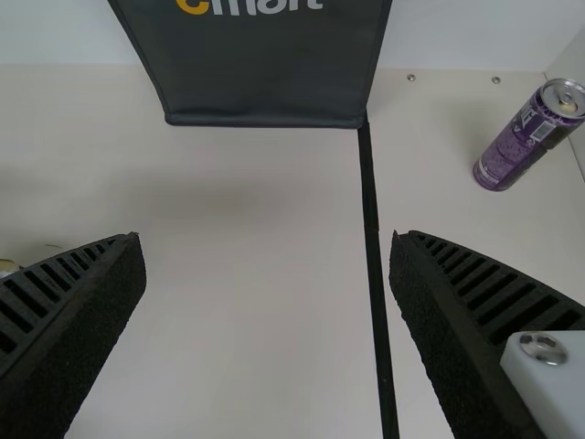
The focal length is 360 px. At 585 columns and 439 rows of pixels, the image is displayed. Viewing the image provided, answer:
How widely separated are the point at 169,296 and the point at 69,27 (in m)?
0.423

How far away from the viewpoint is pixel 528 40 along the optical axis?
21.14 inches

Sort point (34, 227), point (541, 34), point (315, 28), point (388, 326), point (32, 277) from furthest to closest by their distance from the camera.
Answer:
point (541, 34) → point (34, 227) → point (388, 326) → point (315, 28) → point (32, 277)

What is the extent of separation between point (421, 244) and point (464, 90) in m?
0.569

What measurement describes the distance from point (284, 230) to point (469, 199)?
0.258 m

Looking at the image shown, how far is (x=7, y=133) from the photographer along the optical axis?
51.9cm

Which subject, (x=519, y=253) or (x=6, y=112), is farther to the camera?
(x=6, y=112)

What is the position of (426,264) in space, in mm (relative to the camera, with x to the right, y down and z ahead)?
(35, 12, 94)

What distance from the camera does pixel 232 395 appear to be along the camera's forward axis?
386 millimetres

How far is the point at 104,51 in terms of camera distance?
0.557 metres

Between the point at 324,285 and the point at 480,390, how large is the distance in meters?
0.379

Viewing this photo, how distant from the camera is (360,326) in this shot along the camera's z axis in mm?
419

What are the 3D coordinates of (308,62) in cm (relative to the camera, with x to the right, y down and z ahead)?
(1.8, -18.9, 43.3)

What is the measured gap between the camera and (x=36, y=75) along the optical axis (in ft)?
1.855

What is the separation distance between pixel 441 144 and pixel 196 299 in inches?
15.97

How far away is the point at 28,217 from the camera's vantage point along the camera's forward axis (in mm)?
465

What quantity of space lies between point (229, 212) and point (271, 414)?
244mm

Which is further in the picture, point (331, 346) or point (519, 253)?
point (519, 253)

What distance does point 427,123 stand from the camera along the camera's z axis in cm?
54.3

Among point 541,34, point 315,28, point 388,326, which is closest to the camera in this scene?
point 315,28

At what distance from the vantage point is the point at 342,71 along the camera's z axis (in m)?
0.447

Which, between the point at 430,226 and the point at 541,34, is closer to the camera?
the point at 430,226

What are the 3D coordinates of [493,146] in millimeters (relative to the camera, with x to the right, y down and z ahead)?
(258, -93, 459)
